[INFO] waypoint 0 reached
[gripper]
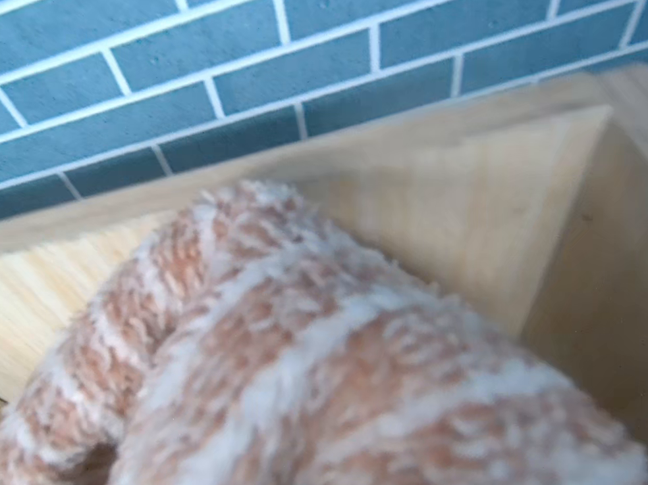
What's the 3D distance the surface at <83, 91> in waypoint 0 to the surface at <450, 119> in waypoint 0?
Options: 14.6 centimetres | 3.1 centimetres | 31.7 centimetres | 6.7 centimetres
31.7 centimetres
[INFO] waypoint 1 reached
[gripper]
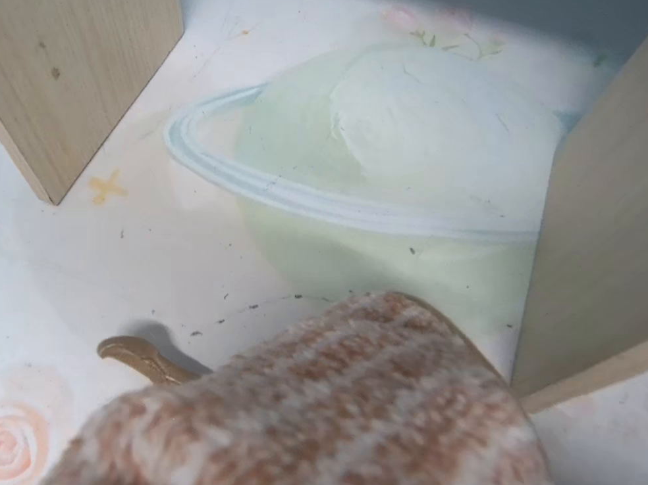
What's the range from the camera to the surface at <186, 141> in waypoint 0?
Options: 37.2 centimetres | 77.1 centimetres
37.2 centimetres
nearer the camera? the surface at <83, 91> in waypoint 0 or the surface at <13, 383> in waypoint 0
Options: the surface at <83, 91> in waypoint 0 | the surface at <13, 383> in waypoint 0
the surface at <13, 383> in waypoint 0
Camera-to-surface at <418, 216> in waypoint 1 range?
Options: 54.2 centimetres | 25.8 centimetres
25.8 centimetres
